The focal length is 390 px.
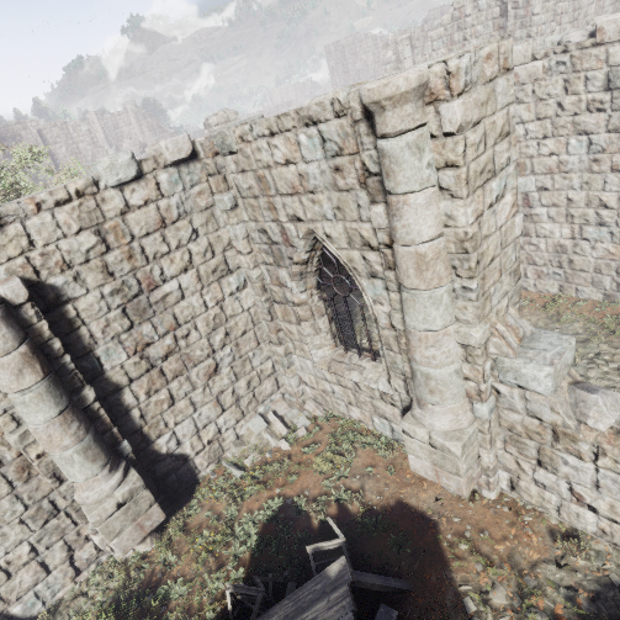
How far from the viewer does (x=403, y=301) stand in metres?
5.35

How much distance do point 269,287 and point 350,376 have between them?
8.41 feet

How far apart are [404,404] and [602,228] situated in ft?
21.9

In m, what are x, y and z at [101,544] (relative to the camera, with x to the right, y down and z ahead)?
(-3.89, 4.36, 7.10)

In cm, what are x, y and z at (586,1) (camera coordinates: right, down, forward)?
(1290, -1451, 1946)

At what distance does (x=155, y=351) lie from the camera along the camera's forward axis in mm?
7490

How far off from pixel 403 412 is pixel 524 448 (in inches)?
83.3

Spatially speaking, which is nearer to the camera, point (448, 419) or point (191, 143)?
point (448, 419)

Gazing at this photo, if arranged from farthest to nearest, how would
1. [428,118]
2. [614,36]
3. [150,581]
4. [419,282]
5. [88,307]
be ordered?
[614,36] → [150,581] → [88,307] → [419,282] → [428,118]

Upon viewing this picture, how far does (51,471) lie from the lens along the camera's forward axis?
6276 millimetres

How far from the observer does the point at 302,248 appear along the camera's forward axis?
7.17m

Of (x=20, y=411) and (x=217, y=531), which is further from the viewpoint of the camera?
(x=217, y=531)

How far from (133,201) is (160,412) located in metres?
4.13

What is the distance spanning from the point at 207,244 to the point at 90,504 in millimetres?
5113

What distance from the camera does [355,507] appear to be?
7.28 metres

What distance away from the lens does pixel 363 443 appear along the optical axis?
27.7ft

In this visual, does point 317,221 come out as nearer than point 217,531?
Yes

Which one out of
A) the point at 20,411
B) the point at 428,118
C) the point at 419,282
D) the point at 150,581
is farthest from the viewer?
the point at 150,581

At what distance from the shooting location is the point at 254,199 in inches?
288

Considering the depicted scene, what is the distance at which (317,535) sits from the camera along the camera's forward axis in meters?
7.00

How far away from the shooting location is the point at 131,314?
23.0 ft

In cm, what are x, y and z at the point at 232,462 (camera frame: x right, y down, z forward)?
(-180, 350, 895)

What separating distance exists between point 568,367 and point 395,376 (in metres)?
2.62
